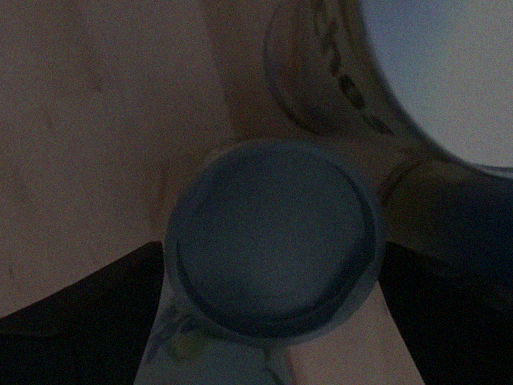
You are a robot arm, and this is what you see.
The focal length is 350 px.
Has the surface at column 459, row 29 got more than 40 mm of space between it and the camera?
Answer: Yep
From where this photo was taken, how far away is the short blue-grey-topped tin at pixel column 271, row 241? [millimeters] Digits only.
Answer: 104
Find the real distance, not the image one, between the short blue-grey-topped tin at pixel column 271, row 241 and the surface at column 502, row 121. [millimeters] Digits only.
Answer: 63
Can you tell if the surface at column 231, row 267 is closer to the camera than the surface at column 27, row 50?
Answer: Yep
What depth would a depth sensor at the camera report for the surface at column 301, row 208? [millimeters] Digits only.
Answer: 103
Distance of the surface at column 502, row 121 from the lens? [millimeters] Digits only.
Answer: 63
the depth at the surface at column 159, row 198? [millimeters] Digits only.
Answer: 149
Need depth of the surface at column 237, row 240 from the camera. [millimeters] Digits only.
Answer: 103
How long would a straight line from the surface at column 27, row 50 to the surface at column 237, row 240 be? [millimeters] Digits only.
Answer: 113
